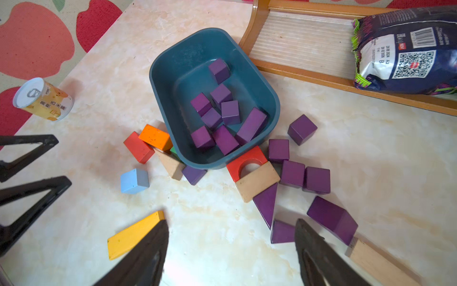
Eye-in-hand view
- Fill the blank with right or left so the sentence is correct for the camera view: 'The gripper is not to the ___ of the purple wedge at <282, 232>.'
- right
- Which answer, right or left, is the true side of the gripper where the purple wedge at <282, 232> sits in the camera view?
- right
